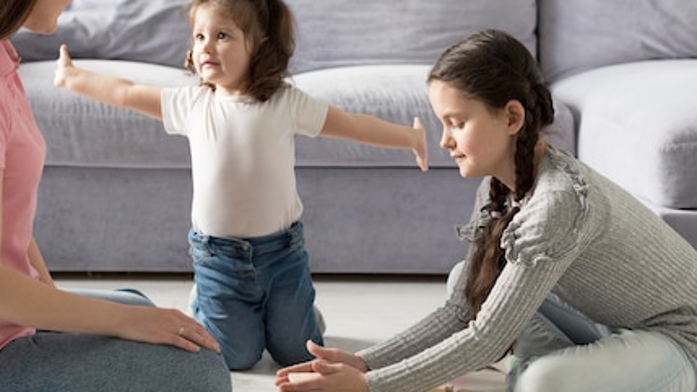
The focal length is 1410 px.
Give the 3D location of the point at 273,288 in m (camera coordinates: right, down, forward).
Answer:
(-0.13, 0.16, 2.49)

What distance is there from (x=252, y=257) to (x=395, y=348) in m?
0.33

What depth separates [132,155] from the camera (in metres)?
3.11

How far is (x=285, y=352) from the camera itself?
2498 millimetres

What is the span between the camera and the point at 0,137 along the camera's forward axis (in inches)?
71.5

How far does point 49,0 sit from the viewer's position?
1894 mm

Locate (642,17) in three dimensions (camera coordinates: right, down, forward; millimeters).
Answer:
(766, -466, 3701)

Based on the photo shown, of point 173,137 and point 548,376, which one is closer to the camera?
point 548,376

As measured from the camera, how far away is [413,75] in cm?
333

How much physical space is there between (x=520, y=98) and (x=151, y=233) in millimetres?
1278

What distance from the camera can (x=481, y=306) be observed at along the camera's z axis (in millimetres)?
2192

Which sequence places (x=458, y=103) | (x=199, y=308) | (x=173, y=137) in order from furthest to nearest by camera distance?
1. (x=173, y=137)
2. (x=199, y=308)
3. (x=458, y=103)

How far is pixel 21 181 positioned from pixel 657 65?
1996mm

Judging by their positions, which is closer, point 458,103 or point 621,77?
point 458,103

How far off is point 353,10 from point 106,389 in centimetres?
193

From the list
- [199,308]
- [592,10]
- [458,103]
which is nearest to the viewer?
[458,103]

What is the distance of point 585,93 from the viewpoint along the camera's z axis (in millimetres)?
3268

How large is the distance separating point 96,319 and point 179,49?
5.92 ft

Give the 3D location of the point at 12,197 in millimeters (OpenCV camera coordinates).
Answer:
(-461, 2, 1915)

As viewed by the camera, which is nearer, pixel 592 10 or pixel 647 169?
pixel 647 169

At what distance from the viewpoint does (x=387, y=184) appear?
3.18 m

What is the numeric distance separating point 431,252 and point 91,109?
2.71 ft

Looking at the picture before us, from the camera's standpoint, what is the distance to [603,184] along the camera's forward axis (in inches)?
86.5
